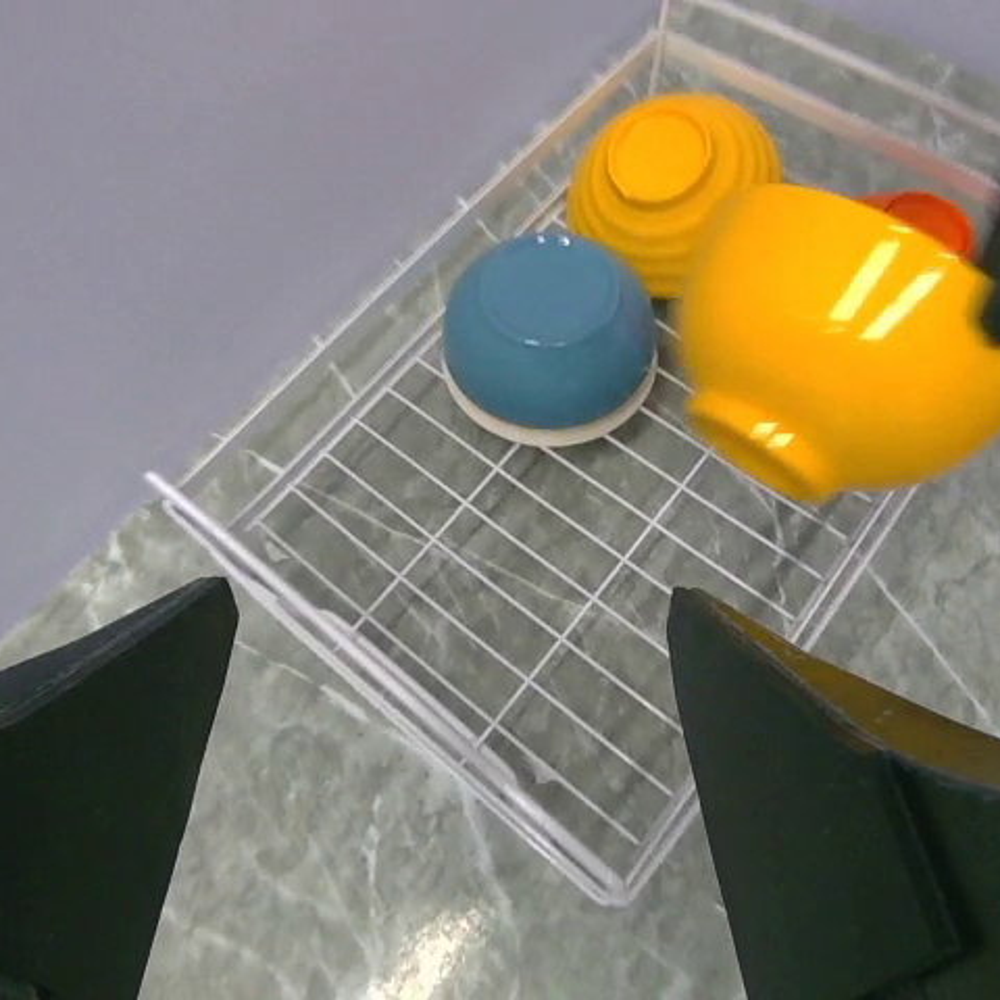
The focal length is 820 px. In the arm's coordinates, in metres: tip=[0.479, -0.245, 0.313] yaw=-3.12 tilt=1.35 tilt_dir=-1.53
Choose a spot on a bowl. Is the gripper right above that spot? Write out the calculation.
Bowl: at (551, 321)
Going straight down, the gripper lands at: (515, 804)
Gap right in the image ≈ 0.024 m
Gap up in the image ≈ 0.214 m
Image right, in the arm's axes = (cos(yaw), sin(yaw)) = (cos(-3.12), sin(-3.12)) = (-1.000, -0.022)
Image up, in the arm's axes = (-sin(yaw), cos(yaw)) = (0.022, -1.000)
Move = gap right × image right + gap up × image up = 0.024 × (-1.000, -0.022) + 0.214 × (0.022, -1.000) = (-0.019, -0.215) m
Goal = tip + move = (0.479, -0.245) + (-0.019, -0.215) = (0.460, -0.460) m
Distance to move = √((-0.019)² + (-0.215)²) = 0.216 m
Lined up (within 0.02 m)? 0.216 ≥ 0.02, so no
